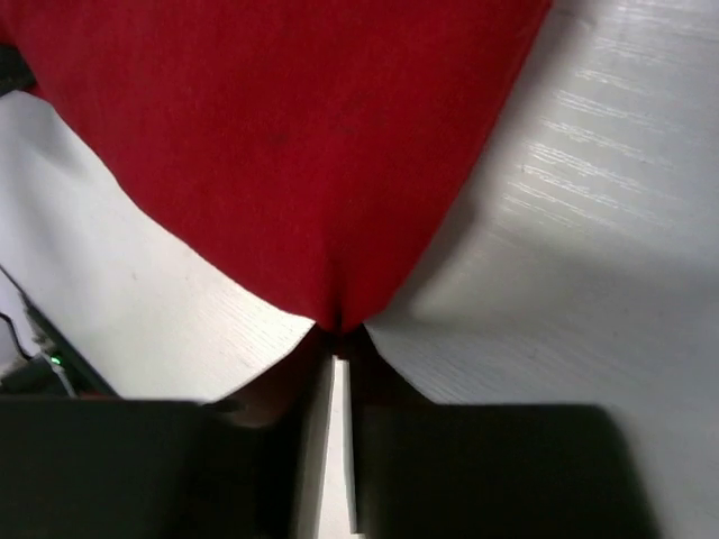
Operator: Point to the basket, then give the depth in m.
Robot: No basket in view.
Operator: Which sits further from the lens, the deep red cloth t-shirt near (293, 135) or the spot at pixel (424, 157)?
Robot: deep red cloth t-shirt near (293, 135)
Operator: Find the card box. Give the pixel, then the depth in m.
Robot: Not visible.
